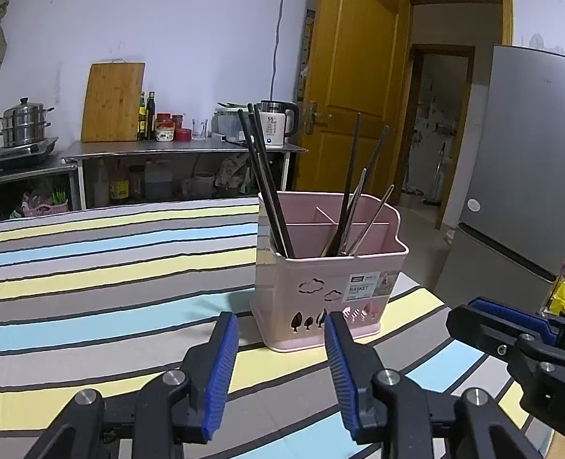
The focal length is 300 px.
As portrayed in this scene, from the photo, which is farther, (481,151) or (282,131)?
(282,131)

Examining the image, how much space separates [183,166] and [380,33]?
4.887 ft

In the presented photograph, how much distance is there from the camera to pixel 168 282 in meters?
0.375

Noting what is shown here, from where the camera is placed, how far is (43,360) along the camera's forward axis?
0.694ft

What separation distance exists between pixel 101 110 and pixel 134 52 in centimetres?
37.0

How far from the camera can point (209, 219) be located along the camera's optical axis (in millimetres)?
596

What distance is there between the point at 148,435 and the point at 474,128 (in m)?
3.213

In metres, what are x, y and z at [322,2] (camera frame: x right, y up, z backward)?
(0.215, 1.252, -1.304)

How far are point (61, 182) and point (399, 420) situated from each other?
139.8 cm

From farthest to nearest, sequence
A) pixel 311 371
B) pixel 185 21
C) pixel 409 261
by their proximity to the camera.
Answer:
pixel 409 261, pixel 185 21, pixel 311 371

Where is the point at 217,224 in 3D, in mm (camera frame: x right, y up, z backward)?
(-126, 10, -578)

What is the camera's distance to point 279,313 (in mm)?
281

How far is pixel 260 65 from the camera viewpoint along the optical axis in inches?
65.82

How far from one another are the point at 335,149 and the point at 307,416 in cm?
168.6

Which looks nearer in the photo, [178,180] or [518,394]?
[518,394]

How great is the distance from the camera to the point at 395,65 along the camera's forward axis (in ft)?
5.706

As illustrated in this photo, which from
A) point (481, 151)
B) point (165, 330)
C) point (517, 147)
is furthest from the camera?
point (481, 151)

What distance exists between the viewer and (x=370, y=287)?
11.71 inches

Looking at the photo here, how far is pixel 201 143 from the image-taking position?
143.4 centimetres

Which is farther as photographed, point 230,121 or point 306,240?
point 230,121

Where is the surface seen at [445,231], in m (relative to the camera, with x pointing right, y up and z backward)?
(1.708, -0.008, -2.827)

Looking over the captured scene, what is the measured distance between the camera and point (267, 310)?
0.987 ft

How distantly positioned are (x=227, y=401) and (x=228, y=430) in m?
0.030
